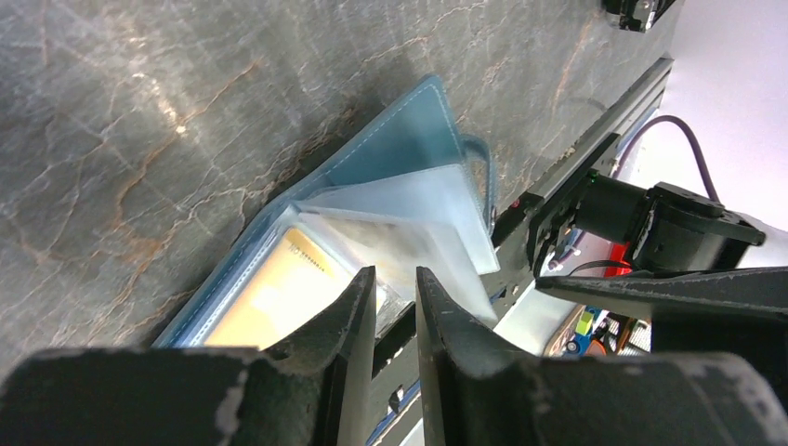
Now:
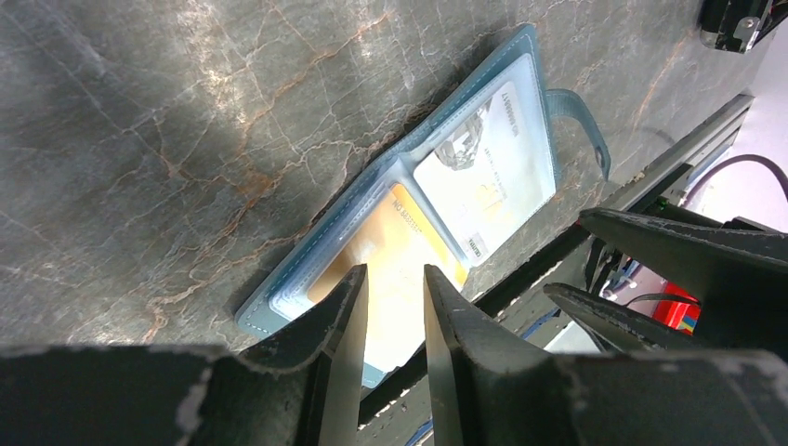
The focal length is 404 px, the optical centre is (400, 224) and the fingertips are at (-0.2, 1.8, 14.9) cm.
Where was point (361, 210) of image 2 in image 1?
[255, 259]
